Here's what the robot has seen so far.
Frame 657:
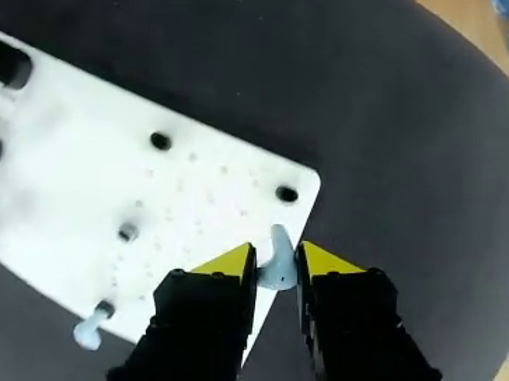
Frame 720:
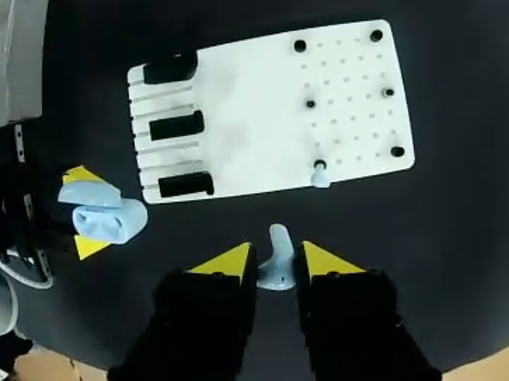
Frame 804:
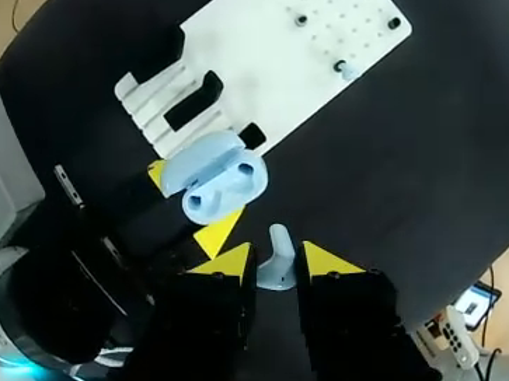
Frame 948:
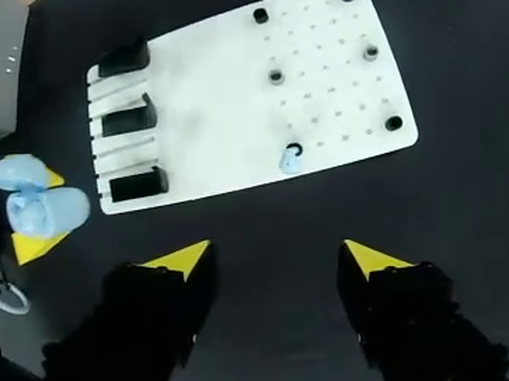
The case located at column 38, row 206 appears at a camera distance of 0.113 m.
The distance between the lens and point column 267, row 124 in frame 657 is 0.181 m.
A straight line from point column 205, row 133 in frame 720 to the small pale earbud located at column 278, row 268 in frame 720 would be 0.225 m long.
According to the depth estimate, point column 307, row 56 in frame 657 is 0.180 m from the camera.
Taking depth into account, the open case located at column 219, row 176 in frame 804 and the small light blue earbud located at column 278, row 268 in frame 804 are 0.065 m apart.
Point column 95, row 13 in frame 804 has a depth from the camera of 0.271 m.
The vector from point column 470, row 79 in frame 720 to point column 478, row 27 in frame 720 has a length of 0.069 m.
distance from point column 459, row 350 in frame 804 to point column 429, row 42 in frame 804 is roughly 0.506 m
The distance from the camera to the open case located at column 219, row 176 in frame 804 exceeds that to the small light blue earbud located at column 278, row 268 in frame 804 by 0.049 m.
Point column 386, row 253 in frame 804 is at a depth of 0.316 m.
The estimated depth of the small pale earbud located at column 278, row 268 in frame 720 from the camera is 0.100 m.
